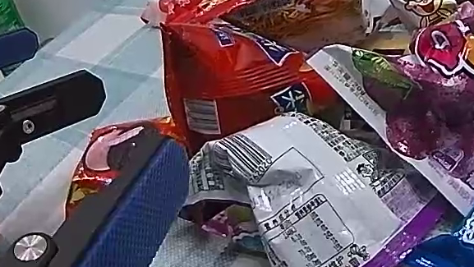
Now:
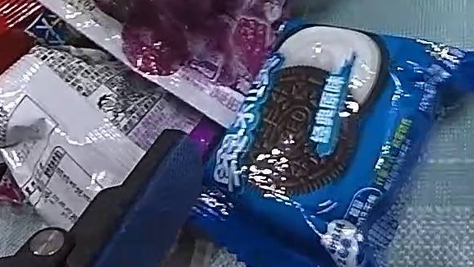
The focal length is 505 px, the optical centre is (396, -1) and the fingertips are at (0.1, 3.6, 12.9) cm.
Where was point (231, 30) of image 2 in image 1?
out of view
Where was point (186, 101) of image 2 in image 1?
[431, 182]
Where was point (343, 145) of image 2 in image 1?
out of view
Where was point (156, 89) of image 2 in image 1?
[405, 168]
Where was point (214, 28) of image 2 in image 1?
[467, 130]
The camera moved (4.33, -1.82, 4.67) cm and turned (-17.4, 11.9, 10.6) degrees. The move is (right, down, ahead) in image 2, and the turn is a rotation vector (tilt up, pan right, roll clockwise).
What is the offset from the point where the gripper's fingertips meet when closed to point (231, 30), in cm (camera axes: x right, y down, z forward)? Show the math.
Match in image 1: out of view, so can't triangulate
Depth by eye ≈ 14.0 cm
Right of the camera ≈ -4.8 cm
Down from the camera ≈ 0.9 cm
Offset = (right, down, depth) - fingertips = (-4.8, 0.9, 14.0) - (0.1, 3.6, 12.9) = (-4.9, -2.7, 1.1) cm
Between the fingers? no
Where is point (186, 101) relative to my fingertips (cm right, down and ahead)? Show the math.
Match in image 1: (431, 182)
Lens distortion: too large to triangulate
Depth by eye ≈ 13.4 cm
Right of the camera ≈ -6.0 cm
Down from the camera ≈ 2.9 cm
Offset = (right, down, depth) - fingertips = (-6.0, 2.9, 13.4) - (0.1, 3.6, 12.9) = (-6.1, -0.7, 0.5) cm
Between the fingers? no
